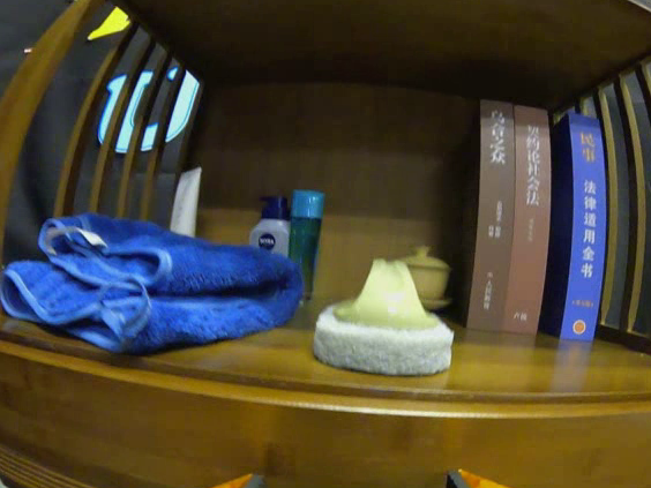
Q: Need to know the nearer one: the spot at (545, 158) or the spot at (110, 485).
A: It looks like the spot at (110, 485) is nearer.
Q: Check the photo: how much farther is the spot at (365, 160) than the spot at (412, 377)?
A: 14 inches, approximately.
Q: Estimate how far from the lens the spot at (525, 471) is.
A: Maybe 4 inches.
Q: Compared with the spot at (180, 462), is the spot at (599, 201) farther from the camera? (Y/N)
A: Y
